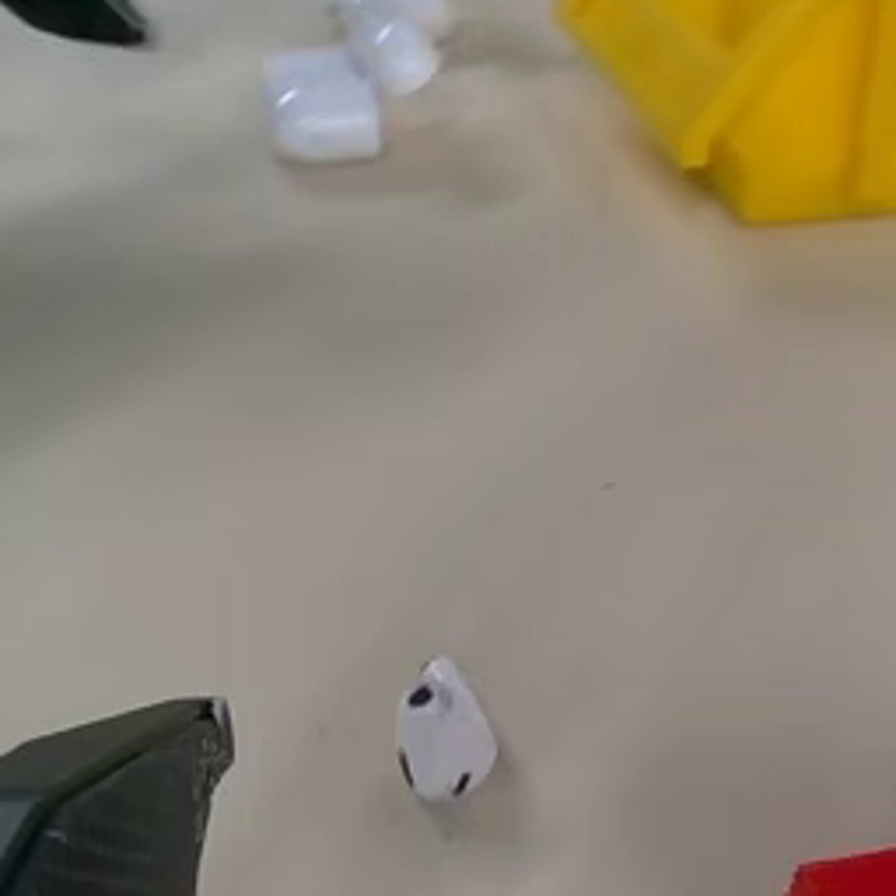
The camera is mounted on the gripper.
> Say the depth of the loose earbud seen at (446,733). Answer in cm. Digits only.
22.8
